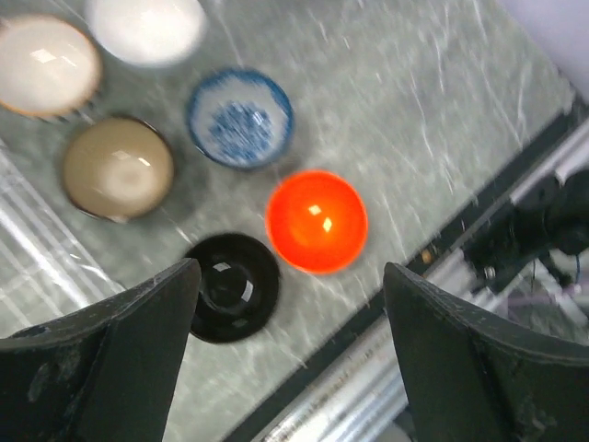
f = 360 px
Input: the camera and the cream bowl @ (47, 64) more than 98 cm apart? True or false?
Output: False.
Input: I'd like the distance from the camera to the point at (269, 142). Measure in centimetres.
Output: Approx. 43.9 cm.
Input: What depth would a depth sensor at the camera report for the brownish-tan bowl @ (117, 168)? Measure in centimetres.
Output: Approx. 41.1 cm.
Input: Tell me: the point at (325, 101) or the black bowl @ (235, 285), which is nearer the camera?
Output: The black bowl @ (235, 285).
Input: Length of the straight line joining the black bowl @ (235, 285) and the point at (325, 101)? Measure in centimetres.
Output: Approx. 26.8 cm.
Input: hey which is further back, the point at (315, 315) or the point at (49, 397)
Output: The point at (315, 315).
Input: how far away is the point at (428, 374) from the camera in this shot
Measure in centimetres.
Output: Approx. 10.4 cm.
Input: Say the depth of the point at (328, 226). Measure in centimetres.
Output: Approx. 43.4 cm.
